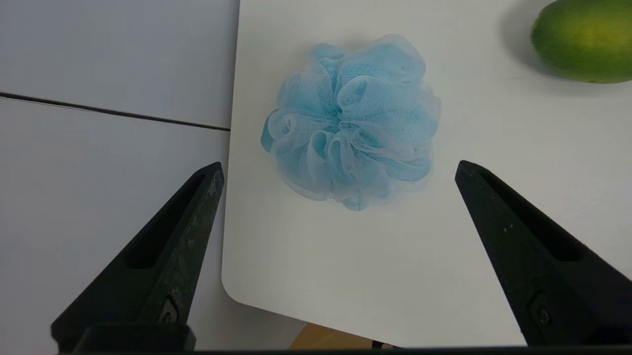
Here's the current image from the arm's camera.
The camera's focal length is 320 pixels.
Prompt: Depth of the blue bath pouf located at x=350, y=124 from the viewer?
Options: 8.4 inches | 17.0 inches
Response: 8.4 inches

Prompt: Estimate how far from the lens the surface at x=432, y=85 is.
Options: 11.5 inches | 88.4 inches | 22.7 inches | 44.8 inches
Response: 11.5 inches

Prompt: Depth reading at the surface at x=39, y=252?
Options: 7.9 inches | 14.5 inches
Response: 7.9 inches

